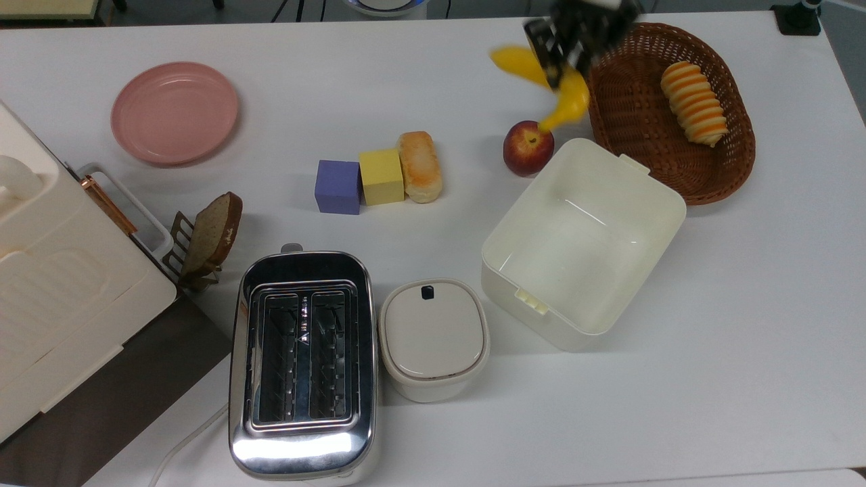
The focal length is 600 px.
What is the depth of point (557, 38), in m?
0.666
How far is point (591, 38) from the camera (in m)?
0.655
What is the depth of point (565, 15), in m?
0.614
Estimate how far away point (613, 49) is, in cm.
68.2
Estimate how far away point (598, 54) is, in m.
0.679
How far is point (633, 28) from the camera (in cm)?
66.0
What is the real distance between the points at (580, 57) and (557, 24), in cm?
9.6
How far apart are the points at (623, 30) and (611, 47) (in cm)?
2.2
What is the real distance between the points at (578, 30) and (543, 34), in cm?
3.6
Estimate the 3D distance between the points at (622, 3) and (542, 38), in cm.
8.5
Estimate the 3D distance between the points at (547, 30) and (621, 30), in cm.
9.5
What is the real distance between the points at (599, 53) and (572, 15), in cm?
8.0
